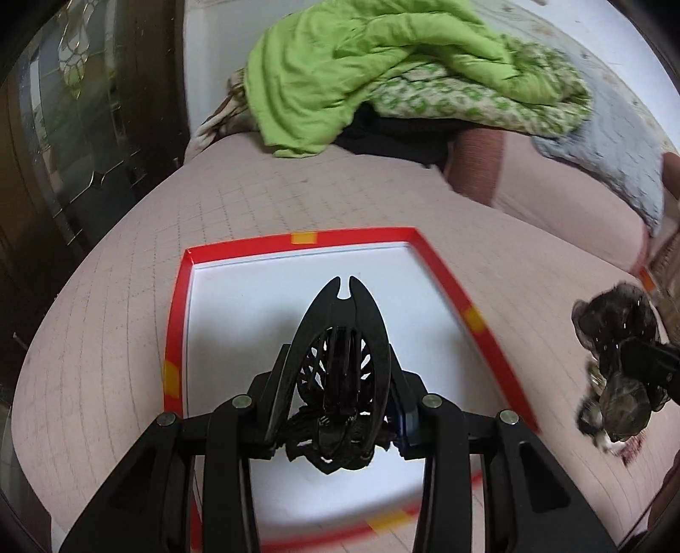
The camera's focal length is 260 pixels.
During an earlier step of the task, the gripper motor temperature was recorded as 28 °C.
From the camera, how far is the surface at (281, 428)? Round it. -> Estimated at 3 in.
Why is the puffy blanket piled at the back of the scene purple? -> The puffy blanket at the back is not purple; it is bright green.
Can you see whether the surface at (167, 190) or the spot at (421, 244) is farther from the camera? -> The surface at (167, 190) is further.
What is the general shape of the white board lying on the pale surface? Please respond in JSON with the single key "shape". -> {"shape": "rectangle"}
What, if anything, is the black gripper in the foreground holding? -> The gripper does not appear to be holding anything.
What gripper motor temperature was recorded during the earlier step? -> The recorded gripper motor temperature was 28 °C.
